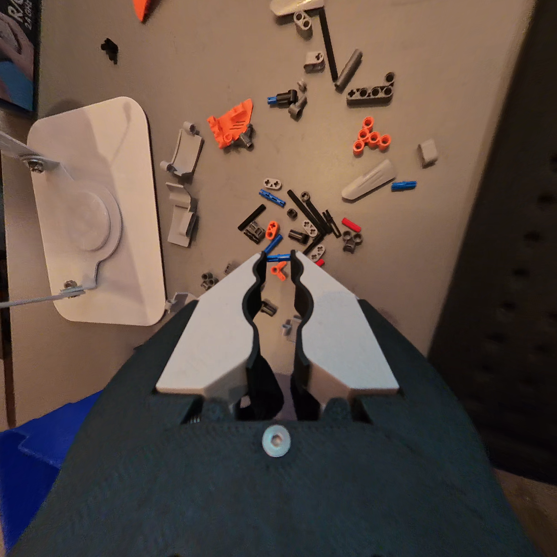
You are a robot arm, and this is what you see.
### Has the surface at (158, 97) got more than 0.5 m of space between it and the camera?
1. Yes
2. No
2. No

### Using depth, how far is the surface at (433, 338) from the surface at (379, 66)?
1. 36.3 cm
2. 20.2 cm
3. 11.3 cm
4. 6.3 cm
2. 20.2 cm

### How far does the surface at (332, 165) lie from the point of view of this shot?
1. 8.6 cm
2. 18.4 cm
2. 18.4 cm

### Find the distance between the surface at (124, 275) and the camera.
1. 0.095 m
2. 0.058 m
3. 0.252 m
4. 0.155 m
3. 0.252 m

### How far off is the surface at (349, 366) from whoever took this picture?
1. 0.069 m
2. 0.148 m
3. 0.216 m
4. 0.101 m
1. 0.069 m

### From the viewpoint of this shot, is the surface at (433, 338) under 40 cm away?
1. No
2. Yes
2. Yes

